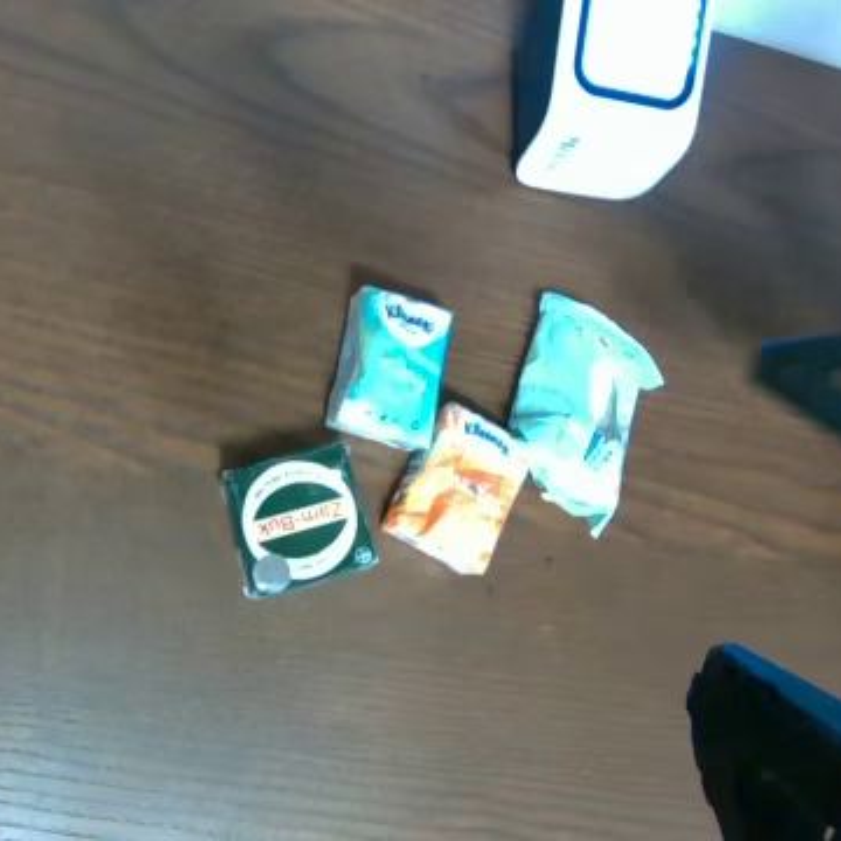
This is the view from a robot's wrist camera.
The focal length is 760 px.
Measured against the claw, the tissue packet at x=589, y=370 lies right.
Measured against the claw, the orange packet at x=461, y=482 lies right.
The fingertips would draw even with the orange packet at x=461, y=482 after a forward move of 25.4 cm.
